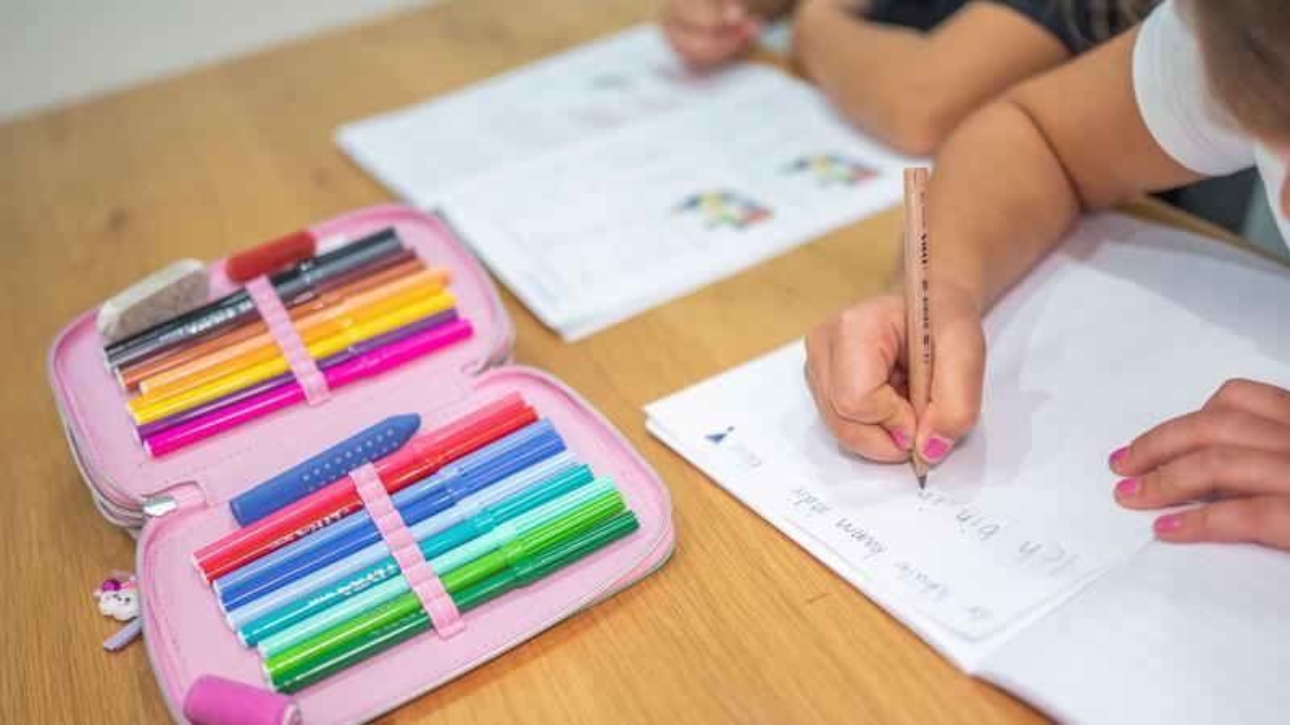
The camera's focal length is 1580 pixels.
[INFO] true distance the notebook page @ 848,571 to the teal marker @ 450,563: 14.4 cm
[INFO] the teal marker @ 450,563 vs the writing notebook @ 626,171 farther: the writing notebook
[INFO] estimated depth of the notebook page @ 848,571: 57.3 cm
